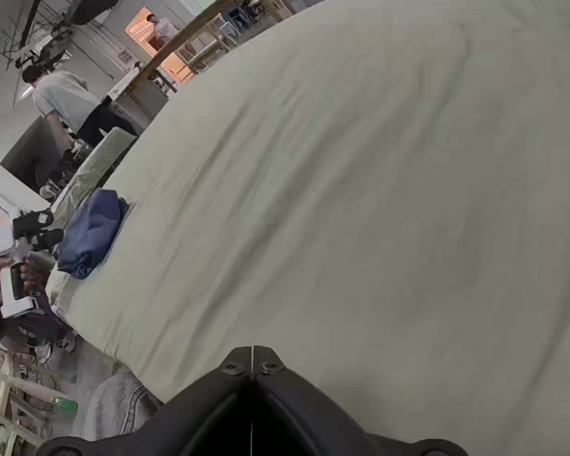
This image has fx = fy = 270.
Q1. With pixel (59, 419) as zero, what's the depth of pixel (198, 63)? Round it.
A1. by 68 inches

